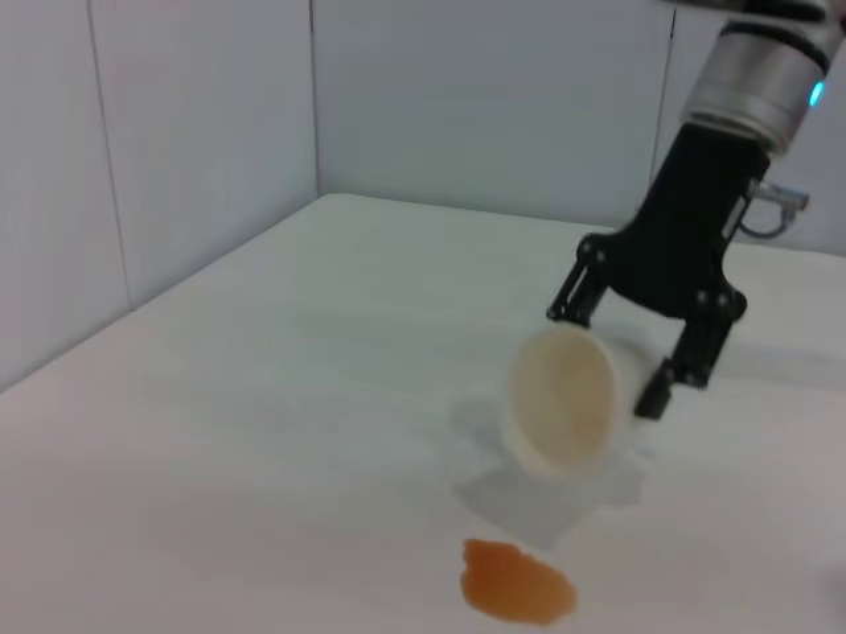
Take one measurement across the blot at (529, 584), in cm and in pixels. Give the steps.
Actual span ~ 5.5 cm
Edge pixels: (462, 574), (576, 592)
Apparent span = sqrt((576 - 462)**2 + (592 - 574)**2) = 115 px
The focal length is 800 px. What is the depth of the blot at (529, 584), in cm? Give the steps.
Depth = focal length * actual span / apparent span = 800 * 5.5 / 115 = 38.3 cm
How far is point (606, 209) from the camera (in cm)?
86.9
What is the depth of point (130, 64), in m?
0.595
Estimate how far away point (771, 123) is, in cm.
39.2
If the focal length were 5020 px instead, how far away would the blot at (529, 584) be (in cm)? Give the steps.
Depth = focal length * actual span / apparent span = 5020 * 5.5 / 115 = 240.1 cm
